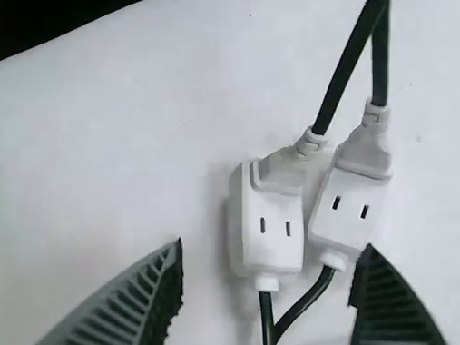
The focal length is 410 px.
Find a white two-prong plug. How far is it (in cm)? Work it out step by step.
Location: (346, 214)
Endpoints: (328, 265), (383, 107)
Apparent size = sqrt((383 - 328)^2 + (265 - 107)^2) = 167 px
Real size: about 7.2 cm
Distance = focal length * real size / apparent size = 410 * 7.2 / 167 = 17.7 cm
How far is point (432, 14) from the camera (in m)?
0.221
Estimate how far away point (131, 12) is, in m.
0.258
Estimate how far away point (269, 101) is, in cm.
22.4
